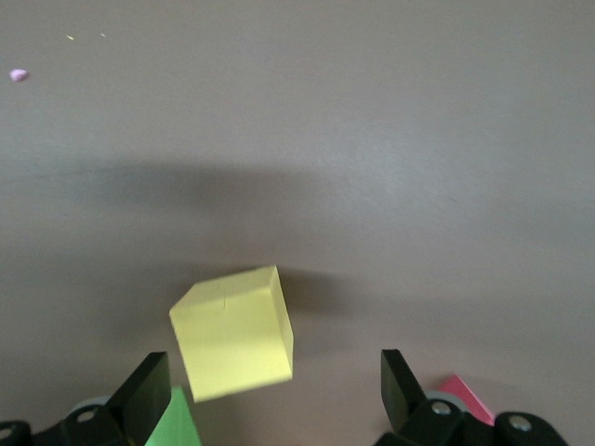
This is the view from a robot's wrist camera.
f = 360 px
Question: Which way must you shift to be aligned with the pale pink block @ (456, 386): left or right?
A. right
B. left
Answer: A.

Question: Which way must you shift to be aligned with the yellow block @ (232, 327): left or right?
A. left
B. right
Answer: A.

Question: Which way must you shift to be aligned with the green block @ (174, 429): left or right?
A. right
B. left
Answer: B.

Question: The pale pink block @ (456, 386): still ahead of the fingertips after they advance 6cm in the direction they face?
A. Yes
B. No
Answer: A.

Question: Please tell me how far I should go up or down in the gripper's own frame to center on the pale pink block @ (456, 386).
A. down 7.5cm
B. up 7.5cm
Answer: A.

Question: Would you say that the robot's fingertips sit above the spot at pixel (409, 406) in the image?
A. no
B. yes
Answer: B.

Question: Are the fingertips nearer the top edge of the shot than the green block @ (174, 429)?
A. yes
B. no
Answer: A.

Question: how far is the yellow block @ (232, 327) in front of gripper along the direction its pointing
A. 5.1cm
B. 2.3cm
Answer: A.

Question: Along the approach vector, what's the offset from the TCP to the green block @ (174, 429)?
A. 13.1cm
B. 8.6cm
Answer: B.

